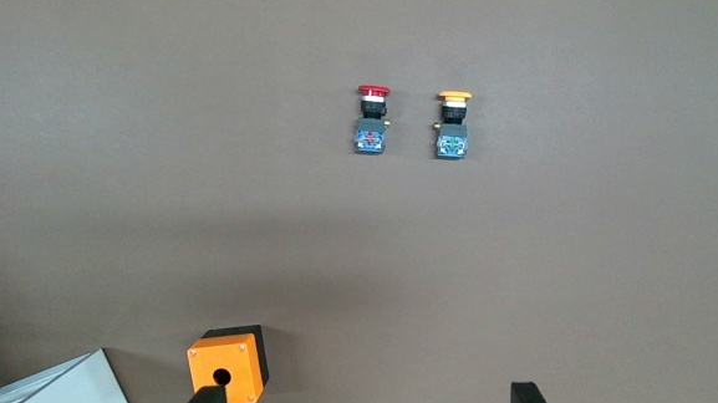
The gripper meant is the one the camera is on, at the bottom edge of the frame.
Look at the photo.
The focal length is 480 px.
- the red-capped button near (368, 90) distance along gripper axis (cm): 41.8
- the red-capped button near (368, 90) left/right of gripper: left
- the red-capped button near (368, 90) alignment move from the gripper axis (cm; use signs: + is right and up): [-2.3, 16.0]
